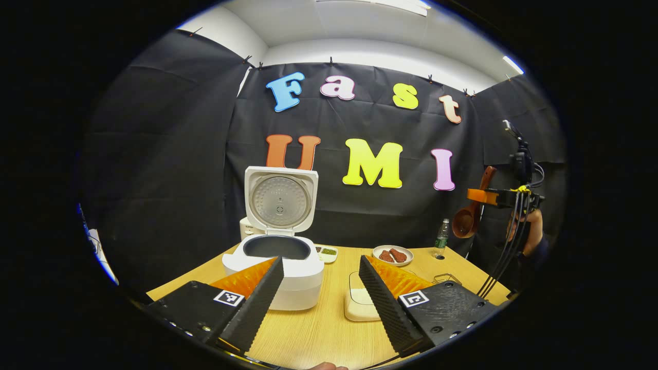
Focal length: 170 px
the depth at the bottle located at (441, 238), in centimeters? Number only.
60.3
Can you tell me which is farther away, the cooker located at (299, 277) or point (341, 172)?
point (341, 172)
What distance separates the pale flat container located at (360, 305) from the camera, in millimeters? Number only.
279
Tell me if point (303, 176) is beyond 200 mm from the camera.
Yes
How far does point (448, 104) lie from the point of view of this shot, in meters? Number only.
0.864
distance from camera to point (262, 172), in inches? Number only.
18.3
